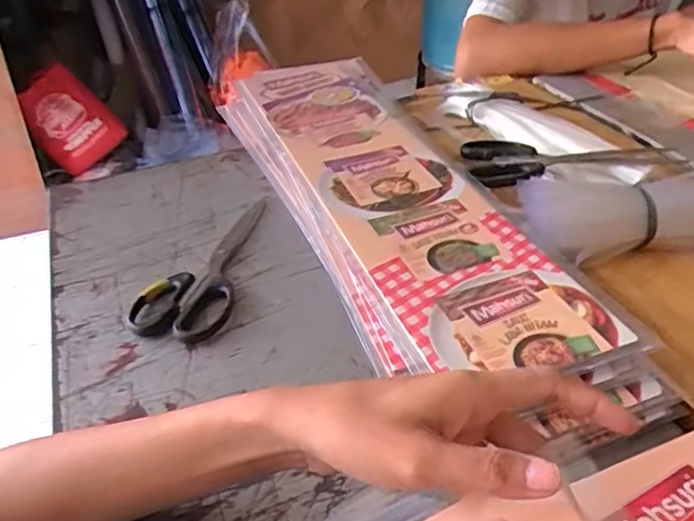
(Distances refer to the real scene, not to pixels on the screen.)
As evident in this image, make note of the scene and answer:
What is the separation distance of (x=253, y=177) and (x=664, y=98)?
1.541ft

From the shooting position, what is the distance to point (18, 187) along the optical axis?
1.97 metres

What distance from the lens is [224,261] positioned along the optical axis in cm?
52.3

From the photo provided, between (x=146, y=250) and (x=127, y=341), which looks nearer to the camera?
(x=127, y=341)

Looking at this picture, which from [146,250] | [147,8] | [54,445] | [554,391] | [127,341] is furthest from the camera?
[147,8]

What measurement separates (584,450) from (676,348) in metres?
0.11

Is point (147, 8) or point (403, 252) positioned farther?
point (147, 8)

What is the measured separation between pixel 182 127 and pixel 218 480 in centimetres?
250.4

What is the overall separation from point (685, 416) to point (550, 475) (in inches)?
7.08

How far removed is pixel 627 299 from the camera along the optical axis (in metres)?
0.46

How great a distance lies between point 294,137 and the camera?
0.64 meters

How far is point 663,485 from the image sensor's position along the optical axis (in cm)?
32.9

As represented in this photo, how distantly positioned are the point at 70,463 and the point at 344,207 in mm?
290

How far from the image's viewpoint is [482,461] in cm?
24.2

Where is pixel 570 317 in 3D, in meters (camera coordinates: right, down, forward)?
(0.139, 0.036, 0.393)

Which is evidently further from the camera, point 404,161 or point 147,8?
point 147,8

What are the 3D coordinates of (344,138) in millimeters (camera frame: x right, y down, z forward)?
(-3, -121, 623)

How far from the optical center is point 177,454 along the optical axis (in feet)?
0.96

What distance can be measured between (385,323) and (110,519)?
0.634 feet

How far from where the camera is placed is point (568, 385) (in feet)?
0.91

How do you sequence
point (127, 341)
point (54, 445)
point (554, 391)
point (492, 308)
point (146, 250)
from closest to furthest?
point (554, 391), point (54, 445), point (492, 308), point (127, 341), point (146, 250)

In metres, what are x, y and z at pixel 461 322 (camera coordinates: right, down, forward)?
(0.072, 0.039, 0.397)

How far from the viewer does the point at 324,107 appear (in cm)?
69.9
